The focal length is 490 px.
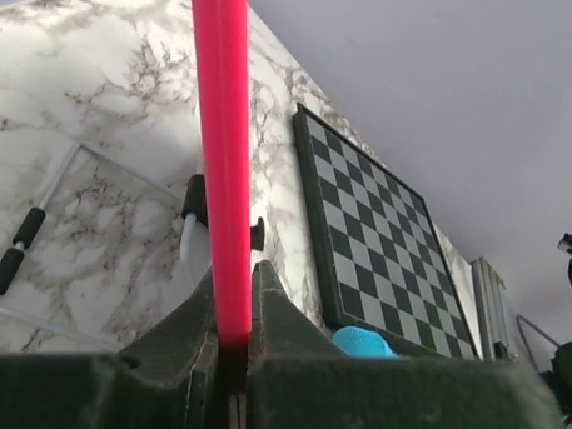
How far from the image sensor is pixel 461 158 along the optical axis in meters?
0.867

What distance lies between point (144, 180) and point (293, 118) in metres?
0.302

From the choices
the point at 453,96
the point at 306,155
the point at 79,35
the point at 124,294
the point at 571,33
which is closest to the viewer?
the point at 124,294

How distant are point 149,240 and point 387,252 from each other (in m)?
0.346

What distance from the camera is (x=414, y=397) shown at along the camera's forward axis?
1.30 inches

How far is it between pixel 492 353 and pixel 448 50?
48.4 cm

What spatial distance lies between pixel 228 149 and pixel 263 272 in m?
0.063

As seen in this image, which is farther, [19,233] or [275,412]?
[19,233]

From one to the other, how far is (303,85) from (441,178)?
31.9cm

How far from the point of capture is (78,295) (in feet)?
0.974

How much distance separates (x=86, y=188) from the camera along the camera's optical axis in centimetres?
34.3

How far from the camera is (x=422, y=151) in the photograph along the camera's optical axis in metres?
0.877

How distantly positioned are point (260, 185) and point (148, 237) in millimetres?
179

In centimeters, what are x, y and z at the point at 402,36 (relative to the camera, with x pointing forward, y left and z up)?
(78.1, -18.4, 28.2)

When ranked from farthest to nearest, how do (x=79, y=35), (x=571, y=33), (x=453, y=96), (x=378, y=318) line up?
1. (x=453, y=96)
2. (x=571, y=33)
3. (x=378, y=318)
4. (x=79, y=35)

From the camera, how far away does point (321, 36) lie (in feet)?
2.653

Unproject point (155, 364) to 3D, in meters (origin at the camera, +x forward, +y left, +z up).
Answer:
(0.071, 0.019, -0.022)

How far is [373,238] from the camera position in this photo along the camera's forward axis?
612 mm

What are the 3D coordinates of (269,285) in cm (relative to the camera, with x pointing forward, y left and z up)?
(11.8, 0.4, -1.7)

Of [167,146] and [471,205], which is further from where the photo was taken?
[471,205]

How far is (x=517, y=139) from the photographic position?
32.55 inches

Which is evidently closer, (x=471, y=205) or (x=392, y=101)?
(x=392, y=101)

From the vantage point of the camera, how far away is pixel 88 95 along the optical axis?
0.390 metres
